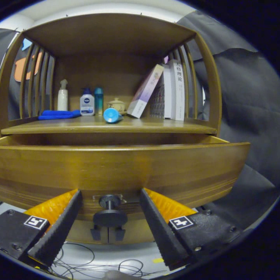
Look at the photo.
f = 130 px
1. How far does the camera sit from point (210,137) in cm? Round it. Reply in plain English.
The z-distance from the camera to point (210,137) is 27 cm.
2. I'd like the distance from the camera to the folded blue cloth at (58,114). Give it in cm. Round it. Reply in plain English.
The folded blue cloth at (58,114) is at a depth of 35 cm.
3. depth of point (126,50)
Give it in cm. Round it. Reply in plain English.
The scene depth at point (126,50) is 43 cm.
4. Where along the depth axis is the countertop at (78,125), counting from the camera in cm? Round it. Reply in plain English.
The range from the camera to the countertop at (78,125) is 22 cm.
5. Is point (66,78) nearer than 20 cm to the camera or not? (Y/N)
N
